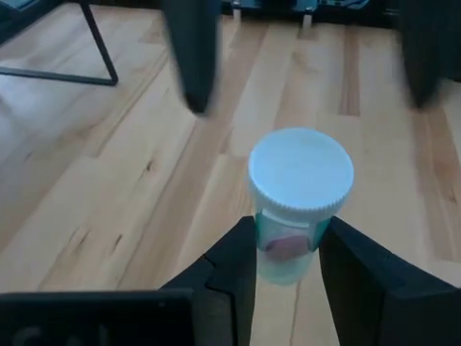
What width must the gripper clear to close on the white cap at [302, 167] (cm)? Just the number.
2.6
